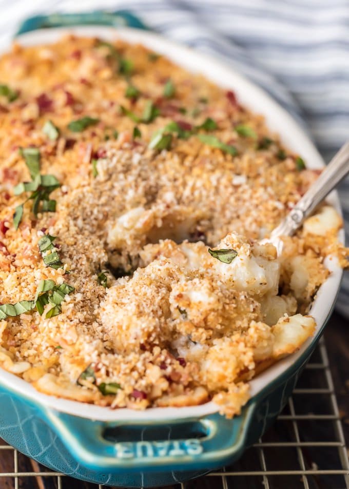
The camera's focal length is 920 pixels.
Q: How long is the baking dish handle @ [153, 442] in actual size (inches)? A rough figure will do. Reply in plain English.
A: I'd put the baking dish handle @ [153, 442] at 4 inches.
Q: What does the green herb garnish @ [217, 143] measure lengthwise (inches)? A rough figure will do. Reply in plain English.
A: Approximately 1 inch.
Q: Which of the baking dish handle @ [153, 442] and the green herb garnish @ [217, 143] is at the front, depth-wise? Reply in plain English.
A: That would be the baking dish handle.
